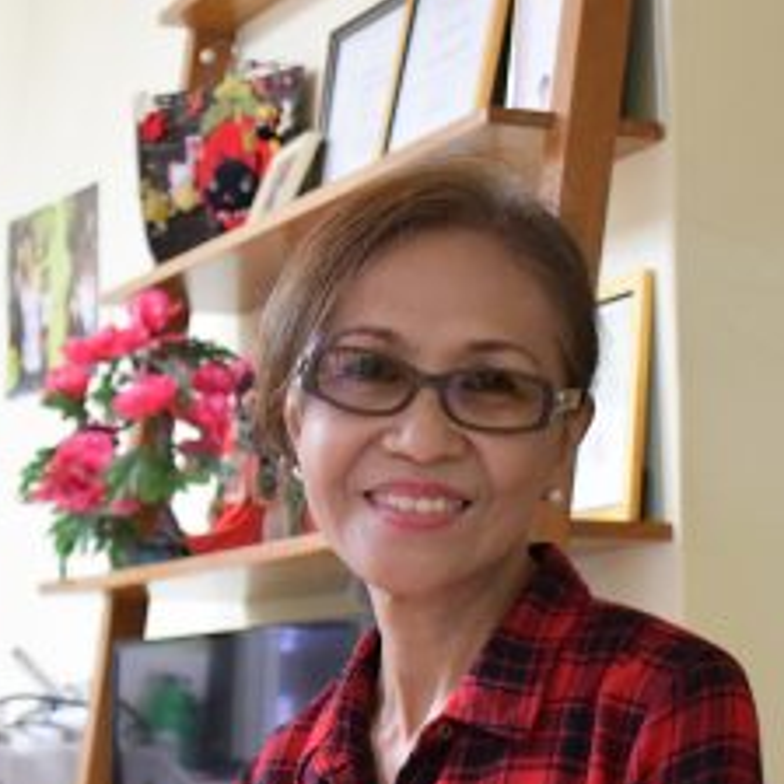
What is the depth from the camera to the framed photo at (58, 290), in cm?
427.3
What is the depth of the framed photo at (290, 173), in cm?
296.9
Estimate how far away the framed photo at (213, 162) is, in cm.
310.9
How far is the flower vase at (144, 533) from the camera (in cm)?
320.5
